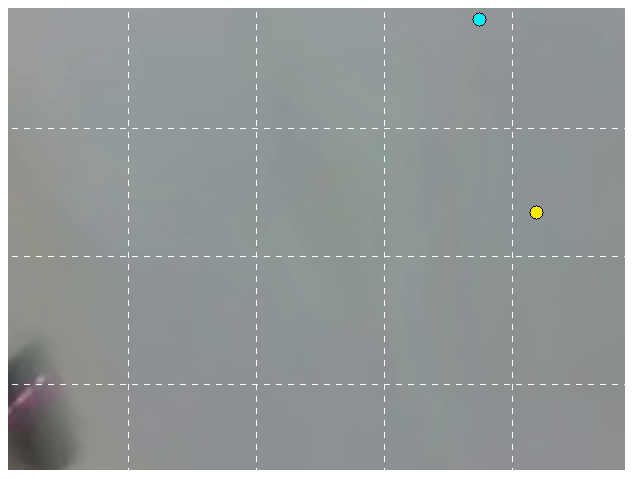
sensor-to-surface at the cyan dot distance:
67.5 centimeters
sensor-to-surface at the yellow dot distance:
67.0 centimeters
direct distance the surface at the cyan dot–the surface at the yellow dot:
11.0 centimeters
